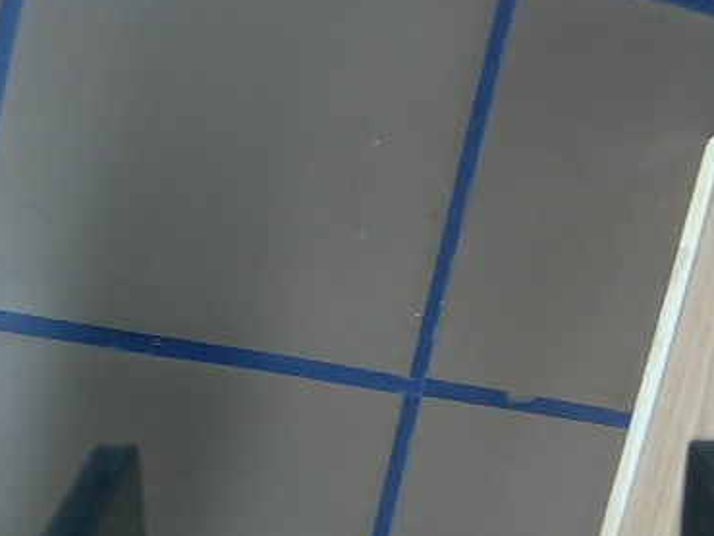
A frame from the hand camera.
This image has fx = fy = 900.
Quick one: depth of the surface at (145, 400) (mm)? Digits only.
444
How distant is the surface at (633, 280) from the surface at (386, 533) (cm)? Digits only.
19.2
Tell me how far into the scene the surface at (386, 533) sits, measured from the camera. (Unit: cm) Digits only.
48.1
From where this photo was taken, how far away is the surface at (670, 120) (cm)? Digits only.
49.4
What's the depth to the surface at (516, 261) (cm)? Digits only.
48.1
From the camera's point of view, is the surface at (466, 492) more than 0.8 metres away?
no
